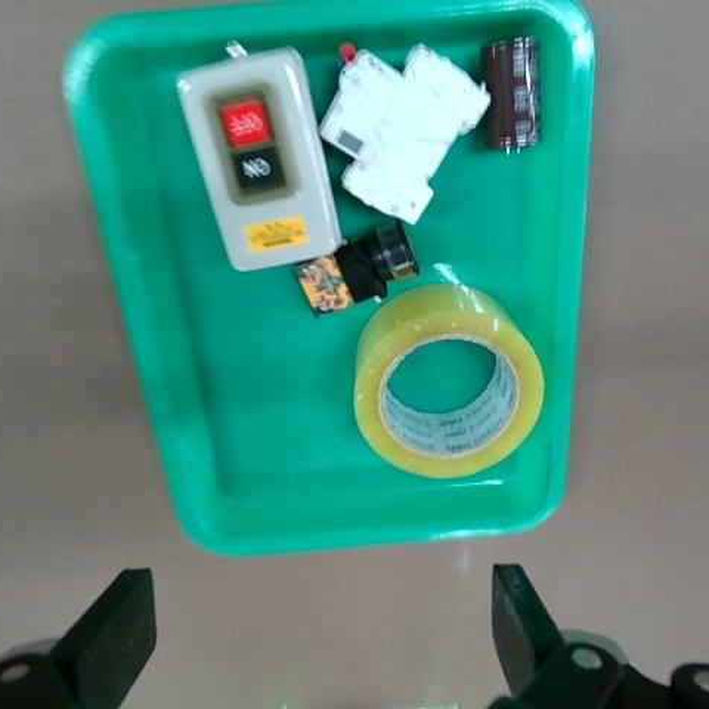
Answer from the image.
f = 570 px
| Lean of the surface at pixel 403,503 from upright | 34° |
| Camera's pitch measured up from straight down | 24° |
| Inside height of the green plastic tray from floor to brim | 29mm |
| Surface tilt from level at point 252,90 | 10° |
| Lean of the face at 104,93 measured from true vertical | 36° |
